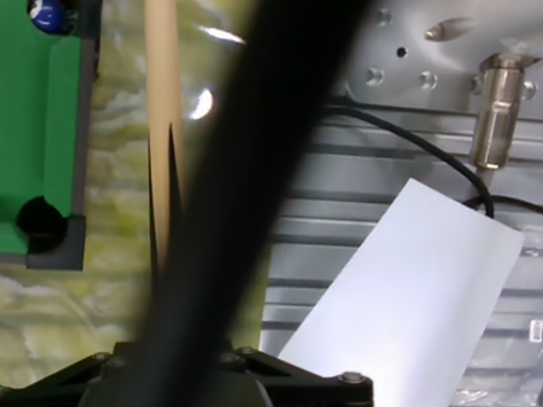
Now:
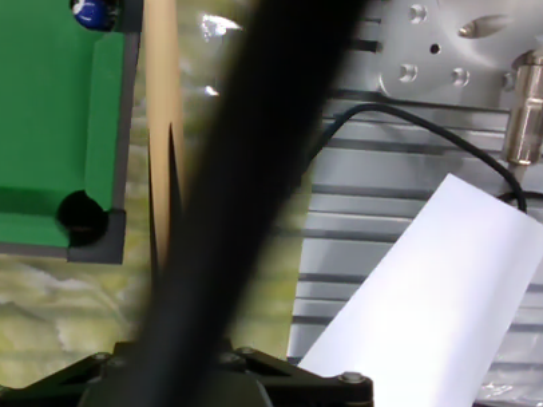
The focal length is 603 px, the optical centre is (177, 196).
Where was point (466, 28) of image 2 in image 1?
[432, 31]
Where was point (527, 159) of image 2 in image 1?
[494, 163]
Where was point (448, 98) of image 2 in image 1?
[416, 101]
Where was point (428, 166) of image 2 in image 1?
[397, 170]
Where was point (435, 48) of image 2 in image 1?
[402, 52]
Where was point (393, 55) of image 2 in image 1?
[361, 59]
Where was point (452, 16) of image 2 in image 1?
[419, 19]
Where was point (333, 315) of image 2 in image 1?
[300, 320]
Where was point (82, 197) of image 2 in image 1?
[41, 203]
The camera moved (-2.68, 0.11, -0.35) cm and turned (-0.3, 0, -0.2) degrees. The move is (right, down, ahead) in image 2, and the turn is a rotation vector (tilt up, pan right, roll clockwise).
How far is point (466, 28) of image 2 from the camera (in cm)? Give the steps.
Same point in image 1: (432, 31)
Lens distortion: small
With the camera's turn undone = (432, 31) rotated by (0.3, 0, 0.2) degrees = (433, 28)
Disparity in x = 433 - 466 = -33 px
Pixels from centre = 433 - 177 = 256 px
Depth = (focal length * move right - pixels from centre * move ahead) / disparity = (603 * (-2.68) - 256 * (-0.35)) / (-33) = (-1616.04 - (-89.6)) / (-33) = -1526.44 / (-33) = 46.3 cm
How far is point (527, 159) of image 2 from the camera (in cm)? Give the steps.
Same point in image 1: (494, 163)
Lens distortion: small
With the camera's turn undone = (494, 163) rotated by (0.3, 0, 0.2) degrees = (494, 161)
Disparity in x = 494 - 527 = -33 px
Pixels from centre = 494 - 177 = 317 px
Depth = (focal length * move right - pixels from centre * move ahead) / disparity = (603 * (-2.68) - 317 * (-0.35)) / (-33) = (-1616.04 - (-110.95)) / (-33) = -1505.09 / (-33) = 45.6 cm
